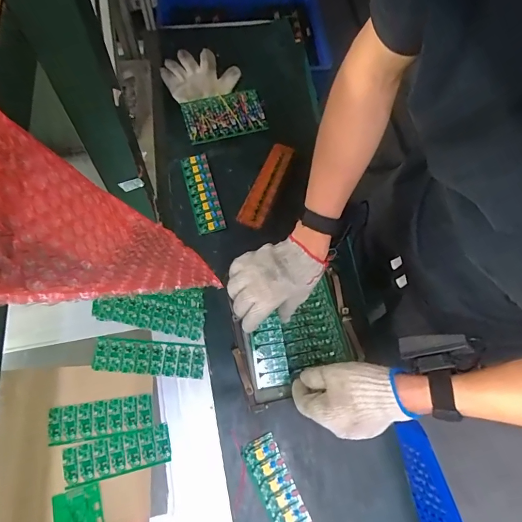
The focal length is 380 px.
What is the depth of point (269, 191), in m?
0.682
